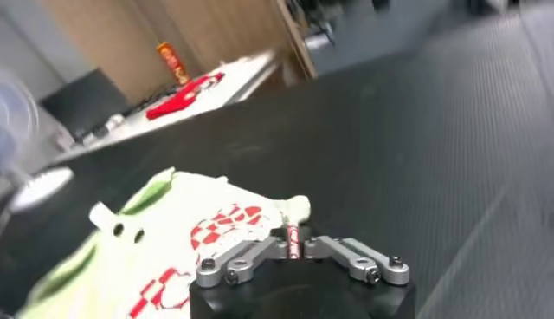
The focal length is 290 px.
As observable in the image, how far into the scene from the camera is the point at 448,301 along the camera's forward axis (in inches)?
5.53

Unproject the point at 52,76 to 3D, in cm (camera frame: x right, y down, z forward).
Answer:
(-134.3, -51.8, 167.2)

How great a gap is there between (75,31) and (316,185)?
1.915 metres

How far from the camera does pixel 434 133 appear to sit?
22.8cm

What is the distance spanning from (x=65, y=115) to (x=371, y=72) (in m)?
1.417

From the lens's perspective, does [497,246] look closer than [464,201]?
Yes

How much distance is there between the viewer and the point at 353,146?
0.278m

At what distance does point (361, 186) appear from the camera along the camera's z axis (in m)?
0.235

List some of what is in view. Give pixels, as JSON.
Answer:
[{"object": "printed T-shirt", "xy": [173, 234]}]

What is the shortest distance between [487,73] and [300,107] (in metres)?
0.223

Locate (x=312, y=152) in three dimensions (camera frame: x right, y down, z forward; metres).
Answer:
(0.036, -0.013, 0.314)

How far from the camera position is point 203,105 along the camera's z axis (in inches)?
32.34

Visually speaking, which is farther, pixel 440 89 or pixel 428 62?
pixel 428 62

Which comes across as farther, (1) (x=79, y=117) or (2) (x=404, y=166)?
(1) (x=79, y=117)

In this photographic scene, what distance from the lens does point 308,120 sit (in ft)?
1.208

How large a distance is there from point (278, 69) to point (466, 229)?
111.3 cm

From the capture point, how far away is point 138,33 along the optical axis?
5.661 feet

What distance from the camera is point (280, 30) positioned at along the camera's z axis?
42.92 inches
